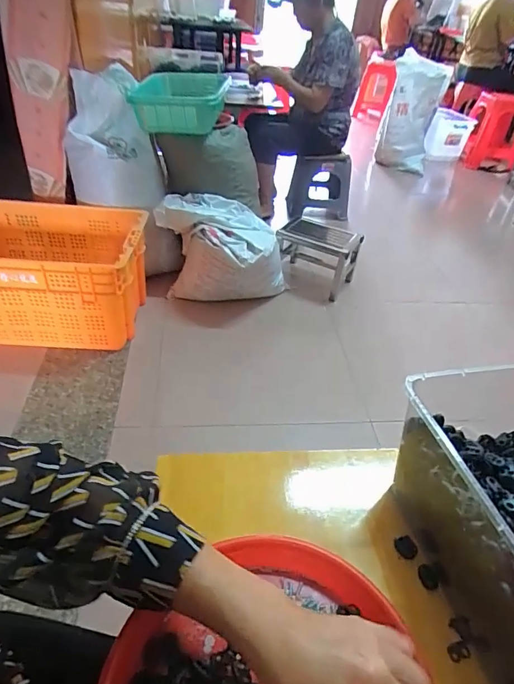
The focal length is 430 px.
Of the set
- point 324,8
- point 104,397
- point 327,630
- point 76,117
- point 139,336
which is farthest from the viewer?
point 324,8

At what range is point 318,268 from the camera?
1941 millimetres

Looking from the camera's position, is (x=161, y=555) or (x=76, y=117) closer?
(x=161, y=555)

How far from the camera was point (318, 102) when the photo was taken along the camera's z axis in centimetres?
201.8

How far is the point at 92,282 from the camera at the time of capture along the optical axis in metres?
1.195

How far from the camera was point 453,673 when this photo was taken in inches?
13.66

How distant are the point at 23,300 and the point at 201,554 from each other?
115.6 cm

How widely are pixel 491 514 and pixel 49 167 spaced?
5.389ft

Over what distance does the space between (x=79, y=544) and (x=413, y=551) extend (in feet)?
1.006

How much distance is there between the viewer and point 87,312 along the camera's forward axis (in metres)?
1.268

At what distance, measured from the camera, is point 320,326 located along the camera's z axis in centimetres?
159.3

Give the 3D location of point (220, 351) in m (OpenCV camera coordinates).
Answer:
(-0.139, 0.036, 1.649)

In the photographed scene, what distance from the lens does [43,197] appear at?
1.563 meters

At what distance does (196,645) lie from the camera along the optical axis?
344 mm

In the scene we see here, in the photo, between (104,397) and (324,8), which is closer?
(104,397)

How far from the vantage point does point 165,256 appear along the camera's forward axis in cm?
167.9

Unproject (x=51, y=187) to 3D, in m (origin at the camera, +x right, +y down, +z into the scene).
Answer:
(-0.736, -0.554, 1.529)

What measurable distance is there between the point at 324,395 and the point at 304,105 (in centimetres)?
142.2

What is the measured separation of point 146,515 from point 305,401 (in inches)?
52.37

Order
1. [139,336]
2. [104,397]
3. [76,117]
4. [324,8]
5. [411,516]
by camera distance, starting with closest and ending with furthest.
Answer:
1. [411,516]
2. [104,397]
3. [76,117]
4. [139,336]
5. [324,8]

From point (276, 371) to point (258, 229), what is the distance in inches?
21.06

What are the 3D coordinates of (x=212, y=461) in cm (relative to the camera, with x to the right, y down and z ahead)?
(-5.1, 13.6, 48.5)

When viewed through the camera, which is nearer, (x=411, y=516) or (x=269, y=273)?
(x=411, y=516)
